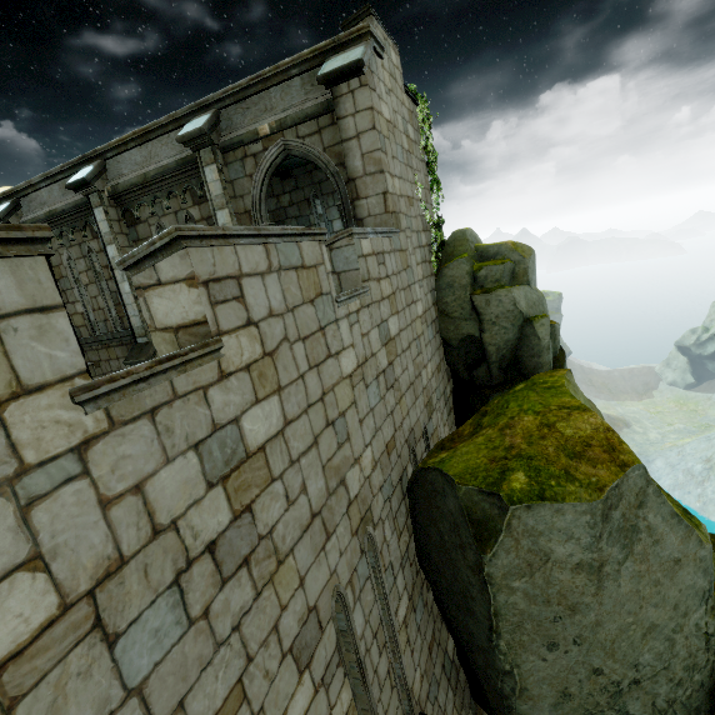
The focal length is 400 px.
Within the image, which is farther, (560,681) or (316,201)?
(316,201)

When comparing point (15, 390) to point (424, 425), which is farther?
point (424, 425)

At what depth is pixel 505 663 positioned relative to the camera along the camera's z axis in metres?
4.79

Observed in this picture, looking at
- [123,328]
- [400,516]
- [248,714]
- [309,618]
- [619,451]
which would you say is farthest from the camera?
[123,328]

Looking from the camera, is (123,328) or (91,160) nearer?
(91,160)

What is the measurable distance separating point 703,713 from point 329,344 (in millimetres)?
7077

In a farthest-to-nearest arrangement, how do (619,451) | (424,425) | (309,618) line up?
(424,425), (619,451), (309,618)

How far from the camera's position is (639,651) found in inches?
195

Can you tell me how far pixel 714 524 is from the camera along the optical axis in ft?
163

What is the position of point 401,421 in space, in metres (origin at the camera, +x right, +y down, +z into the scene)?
(0.77, 1.10, 6.85)

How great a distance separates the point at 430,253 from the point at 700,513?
211 ft

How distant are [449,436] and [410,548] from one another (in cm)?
195

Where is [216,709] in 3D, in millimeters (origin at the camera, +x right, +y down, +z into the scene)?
(-954, 2396, 2751)

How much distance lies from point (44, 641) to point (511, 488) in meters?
4.15

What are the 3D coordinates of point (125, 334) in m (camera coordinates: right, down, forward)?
(-6.58, -0.66, 11.56)

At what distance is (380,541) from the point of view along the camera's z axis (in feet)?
18.1

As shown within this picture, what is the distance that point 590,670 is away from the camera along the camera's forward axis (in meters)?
4.85

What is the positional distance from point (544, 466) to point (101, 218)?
37.5 feet

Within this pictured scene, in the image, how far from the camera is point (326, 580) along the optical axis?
13.7 ft

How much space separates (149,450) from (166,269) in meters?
1.34

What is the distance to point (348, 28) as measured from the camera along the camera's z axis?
7771 millimetres

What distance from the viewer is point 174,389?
2.71 metres

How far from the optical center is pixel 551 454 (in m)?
4.82
